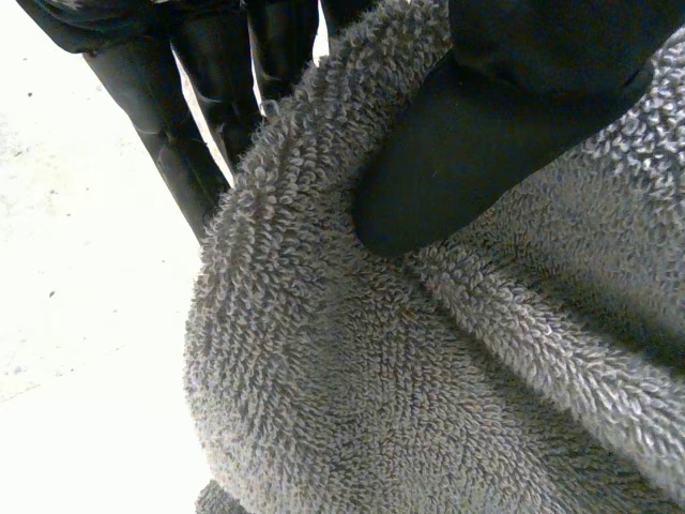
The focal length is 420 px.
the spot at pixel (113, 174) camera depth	52 cm.
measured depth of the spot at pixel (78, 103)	49 cm.
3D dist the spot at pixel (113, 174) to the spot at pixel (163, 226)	9 cm.
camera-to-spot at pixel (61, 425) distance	41 cm.
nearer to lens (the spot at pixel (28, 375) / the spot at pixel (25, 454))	The spot at pixel (25, 454).
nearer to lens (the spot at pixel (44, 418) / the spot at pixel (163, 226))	The spot at pixel (44, 418).
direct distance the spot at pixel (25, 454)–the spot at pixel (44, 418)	6 cm.
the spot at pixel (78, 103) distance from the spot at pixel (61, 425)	36 cm.
